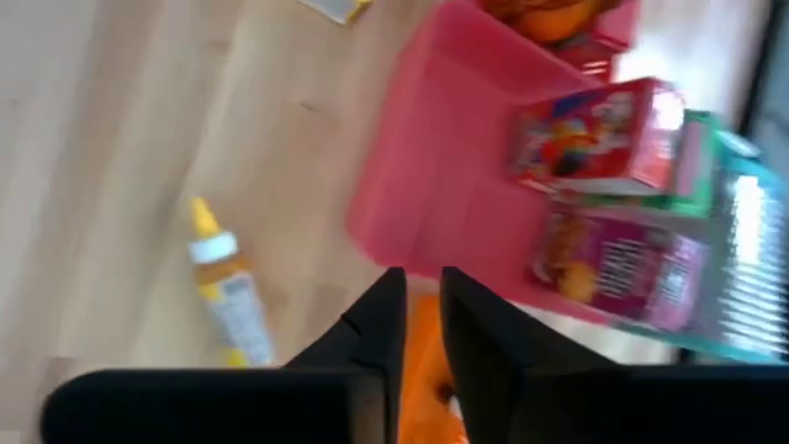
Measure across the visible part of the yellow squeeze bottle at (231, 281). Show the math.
Actual size ≈ 3.2 cm
Endpoints: (201, 294), (251, 274)
Size in pixels = √((251 - 201)² + (294 - 274)²) = 54 px
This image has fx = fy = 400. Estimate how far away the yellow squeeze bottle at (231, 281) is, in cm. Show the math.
Distance from the camera = focal length · actual size / size in pixels = 400 · 3.2 / 54 = 23.7 cm
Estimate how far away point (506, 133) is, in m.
0.369
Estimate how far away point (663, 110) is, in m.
0.265
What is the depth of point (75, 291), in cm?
24.7
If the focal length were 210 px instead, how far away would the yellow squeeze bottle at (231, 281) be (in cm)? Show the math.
Distance from the camera = focal length · actual size / size in pixels = 210 · 3.2 / 54 = 12.4 cm
